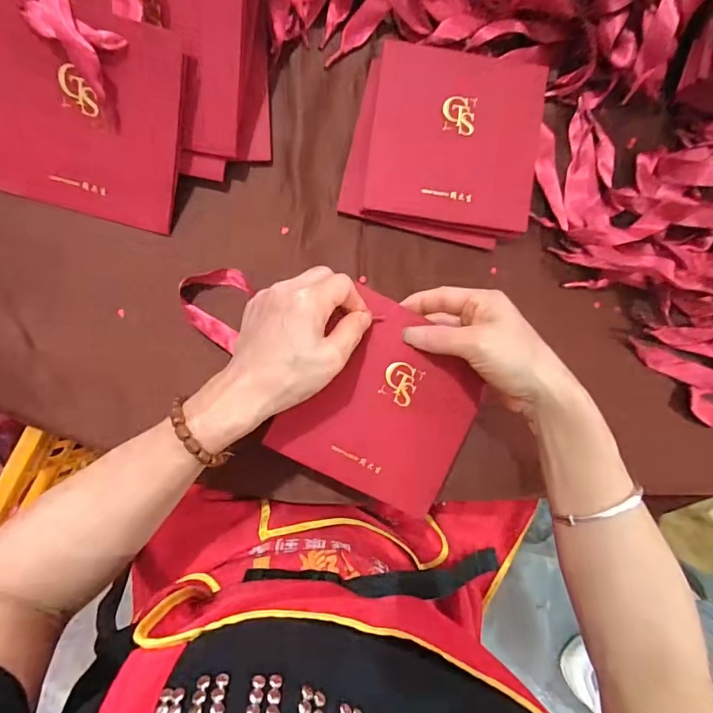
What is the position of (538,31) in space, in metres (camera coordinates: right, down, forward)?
(0.158, -0.282, 0.386)

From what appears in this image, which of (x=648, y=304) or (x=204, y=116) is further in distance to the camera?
(x=648, y=304)

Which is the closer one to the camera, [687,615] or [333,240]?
[687,615]

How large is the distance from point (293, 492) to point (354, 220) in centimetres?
24.8

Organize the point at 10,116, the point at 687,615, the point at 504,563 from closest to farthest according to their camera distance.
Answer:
the point at 687,615
the point at 10,116
the point at 504,563

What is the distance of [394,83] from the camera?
0.360m

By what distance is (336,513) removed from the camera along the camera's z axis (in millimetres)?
427

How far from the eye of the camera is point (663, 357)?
0.399 metres

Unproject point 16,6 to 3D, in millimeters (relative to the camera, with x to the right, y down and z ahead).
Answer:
(-225, -232, 294)

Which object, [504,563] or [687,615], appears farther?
[504,563]

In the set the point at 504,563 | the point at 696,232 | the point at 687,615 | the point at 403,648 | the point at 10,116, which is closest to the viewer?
the point at 403,648

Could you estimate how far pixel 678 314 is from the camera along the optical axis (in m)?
0.407

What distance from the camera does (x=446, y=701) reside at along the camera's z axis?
19.1 cm

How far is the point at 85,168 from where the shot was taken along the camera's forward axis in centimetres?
34.0

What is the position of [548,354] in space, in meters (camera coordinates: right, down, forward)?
(0.126, -0.001, 0.292)

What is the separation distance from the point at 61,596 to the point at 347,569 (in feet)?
0.644

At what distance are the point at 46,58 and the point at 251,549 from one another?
0.395m

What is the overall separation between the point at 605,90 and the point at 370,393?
0.347 m

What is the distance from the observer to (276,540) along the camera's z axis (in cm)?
38.0

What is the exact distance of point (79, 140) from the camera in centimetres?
33.1

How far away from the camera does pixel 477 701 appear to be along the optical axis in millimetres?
194

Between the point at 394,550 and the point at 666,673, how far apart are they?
212 millimetres

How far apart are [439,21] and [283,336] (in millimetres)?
318
